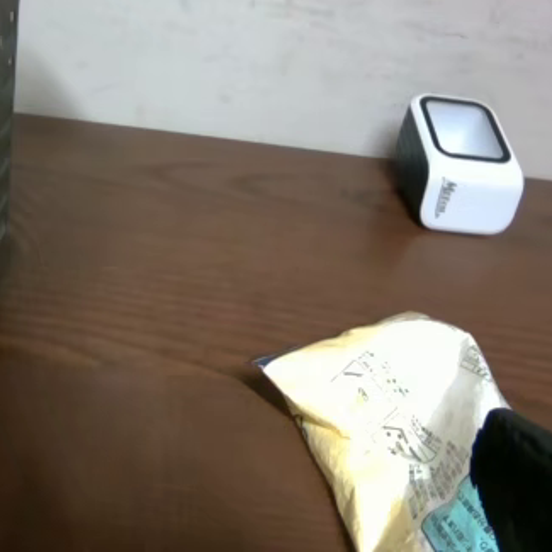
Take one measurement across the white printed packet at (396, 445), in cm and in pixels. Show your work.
True span ≈ 9.1 cm
Edge pixels: (328, 480), (500, 394)
Span in pixels = √((500 - 328)² + (480 - 394)²) = 192 px
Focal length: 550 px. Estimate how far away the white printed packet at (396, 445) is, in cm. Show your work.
Depth = focal length × true span / span in pixels = 550 × 9.1 / 192 = 26.1 cm
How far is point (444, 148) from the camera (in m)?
0.470
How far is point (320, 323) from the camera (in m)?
0.361
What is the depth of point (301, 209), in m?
0.483
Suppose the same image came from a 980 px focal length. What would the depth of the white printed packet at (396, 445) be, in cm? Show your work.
Depth = focal length × true span / span in pixels = 980 × 9.1 / 192 = 46.4 cm
